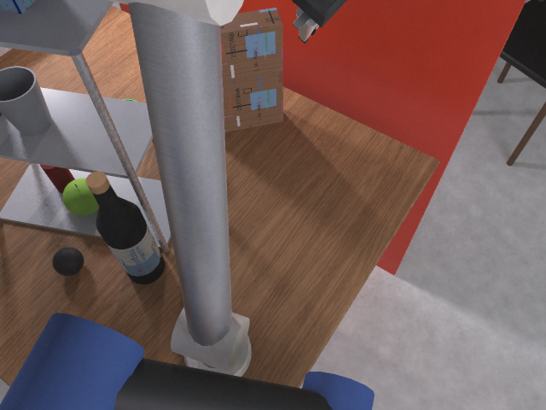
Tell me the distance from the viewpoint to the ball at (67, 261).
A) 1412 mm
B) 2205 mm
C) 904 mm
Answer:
C)
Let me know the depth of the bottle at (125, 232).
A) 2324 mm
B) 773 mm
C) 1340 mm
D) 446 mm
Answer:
B)
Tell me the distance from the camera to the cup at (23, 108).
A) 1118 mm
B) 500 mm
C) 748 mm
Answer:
C)
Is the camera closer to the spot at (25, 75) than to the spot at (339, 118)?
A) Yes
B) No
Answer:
A)
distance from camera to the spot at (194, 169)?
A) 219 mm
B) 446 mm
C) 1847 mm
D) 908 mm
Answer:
B)
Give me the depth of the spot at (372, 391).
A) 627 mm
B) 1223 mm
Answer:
A)
